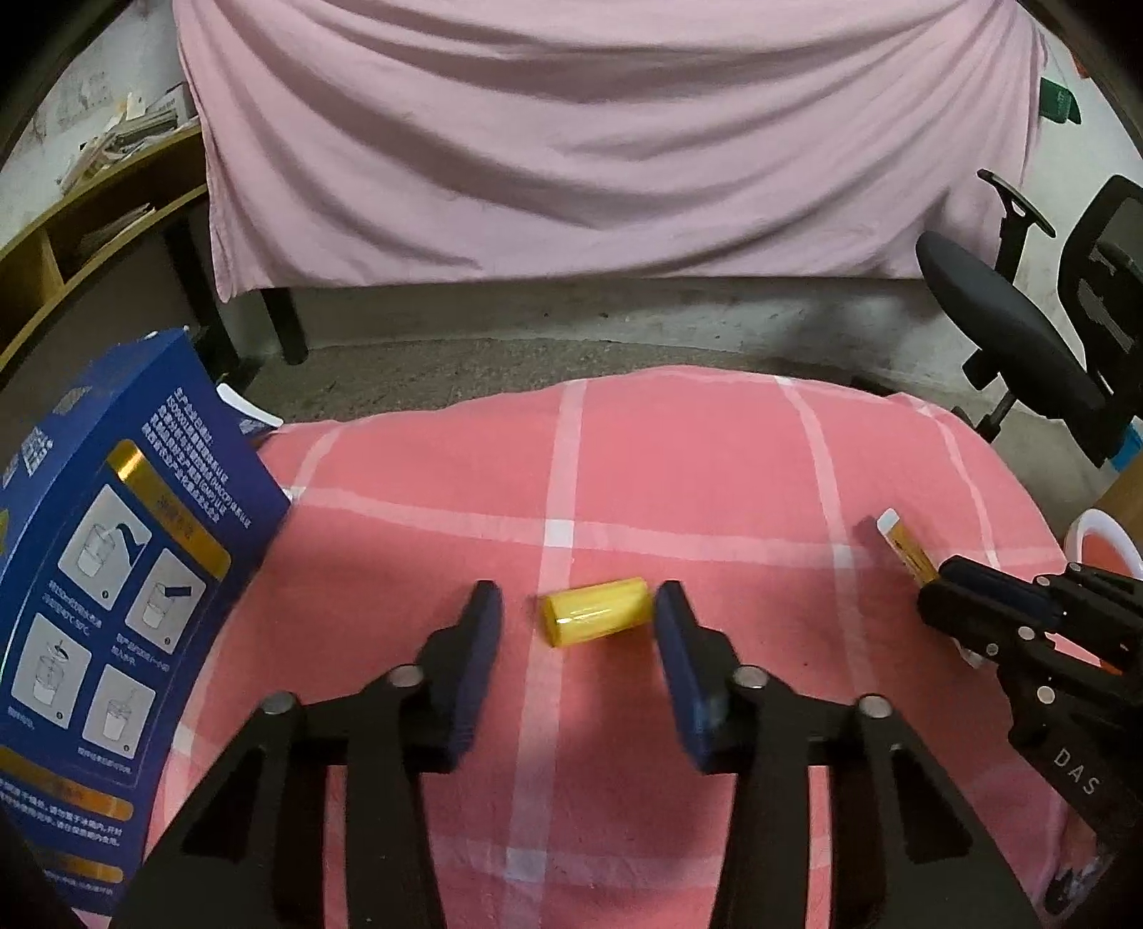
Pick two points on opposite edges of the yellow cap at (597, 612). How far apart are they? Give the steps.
Actual size ≈ 1.4 cm
Opposite edges: (591, 586), (603, 636)
Apparent size = √((603 - 591)² + (636 - 586)²) = 51 px
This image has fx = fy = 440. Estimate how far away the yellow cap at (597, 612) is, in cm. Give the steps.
Distance = focal length × actual size / apparent size = 440 × 1.4 / 51 = 12.1 cm
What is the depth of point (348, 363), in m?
0.989
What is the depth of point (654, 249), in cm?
75.1
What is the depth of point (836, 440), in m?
0.168
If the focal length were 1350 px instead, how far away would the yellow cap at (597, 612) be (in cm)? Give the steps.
Distance = focal length × actual size / apparent size = 1350 × 1.4 / 51 = 37.1 cm
